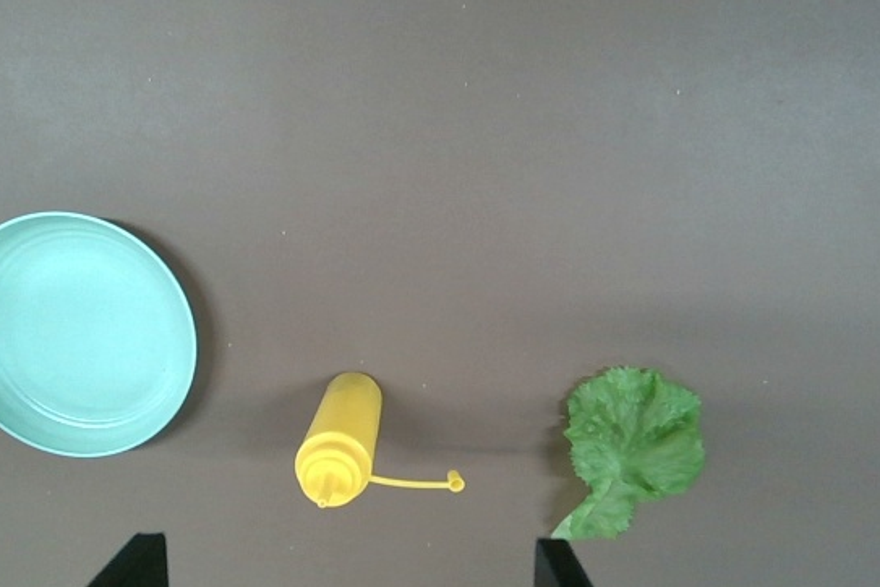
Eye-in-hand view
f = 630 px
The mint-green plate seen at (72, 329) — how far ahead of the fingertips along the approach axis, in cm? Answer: Something like 34.7 centimeters.
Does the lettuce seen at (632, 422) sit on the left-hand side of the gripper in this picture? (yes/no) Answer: no
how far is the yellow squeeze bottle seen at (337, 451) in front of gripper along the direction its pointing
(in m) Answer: 0.207 meters from the fingertips.
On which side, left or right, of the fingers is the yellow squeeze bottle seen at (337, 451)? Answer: Left!
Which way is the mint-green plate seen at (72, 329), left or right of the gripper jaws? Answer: For the mint-green plate seen at (72, 329), it's left.
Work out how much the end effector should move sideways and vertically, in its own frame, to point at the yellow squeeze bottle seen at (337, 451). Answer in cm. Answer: It's 2.3 centimeters to the left and 4.1 centimeters down.
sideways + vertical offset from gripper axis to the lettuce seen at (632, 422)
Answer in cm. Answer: The in-plane displacement from the gripper axis to the lettuce seen at (632, 422) amounts to 20.7 centimeters to the right and 6.2 centimeters down.
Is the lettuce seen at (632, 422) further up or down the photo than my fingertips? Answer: In the photo, the lettuce seen at (632, 422) appears further up.
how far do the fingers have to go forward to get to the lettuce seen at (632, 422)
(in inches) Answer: Roughly 13.5 inches.
